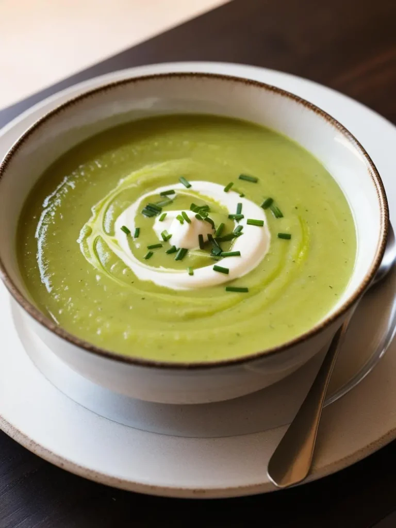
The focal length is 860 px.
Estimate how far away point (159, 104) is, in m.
0.451
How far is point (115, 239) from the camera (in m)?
0.391
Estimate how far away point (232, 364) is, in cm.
30.1
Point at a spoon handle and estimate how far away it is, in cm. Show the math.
Location: (305, 424)
Endpoints: (280, 486), (352, 310)
Apparent span = √((352 - 280)² + (486 - 310)²) = 190 px
Physical span ≈ 7.1 cm
Distance = focal length × physical span / apparent span = 860 × 7.1 / 190 = 32.1 cm
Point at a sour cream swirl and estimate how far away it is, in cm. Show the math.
Location: (190, 239)
Endpoints: (112, 248), (269, 234)
Apparent span = √((269 - 112)² + (248 - 234)²) = 158 px
Physical span ≈ 7.0 cm
Distance = focal length × physical span / apparent span = 860 × 7.0 / 158 = 38.1 cm
